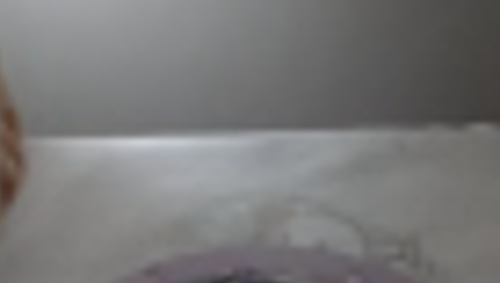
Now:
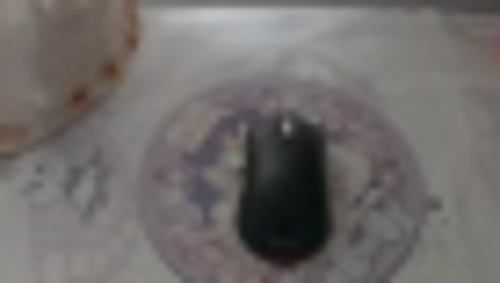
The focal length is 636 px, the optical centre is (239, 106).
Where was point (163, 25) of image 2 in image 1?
[62, 161]
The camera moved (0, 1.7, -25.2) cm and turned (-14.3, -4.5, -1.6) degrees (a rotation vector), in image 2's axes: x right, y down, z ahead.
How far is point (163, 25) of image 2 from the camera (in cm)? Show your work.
Match in image 1: (62, 161)
Lens distortion: too large to triangulate
Depth by eye ≈ 61.6 cm
